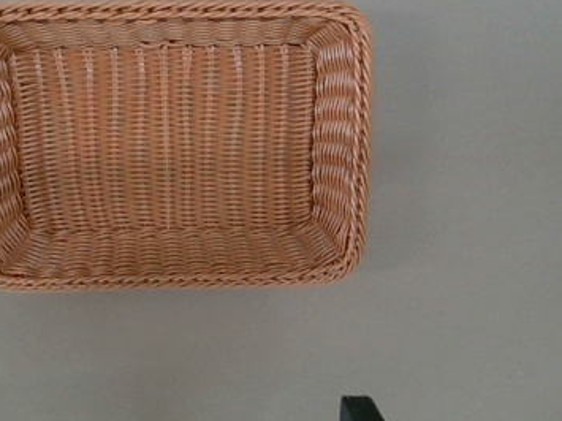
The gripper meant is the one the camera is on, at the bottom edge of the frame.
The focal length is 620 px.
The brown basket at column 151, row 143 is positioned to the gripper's left.
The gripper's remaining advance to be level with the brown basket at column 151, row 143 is 411mm.
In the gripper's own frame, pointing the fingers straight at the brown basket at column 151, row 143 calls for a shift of 35mm to the left and 58mm up.
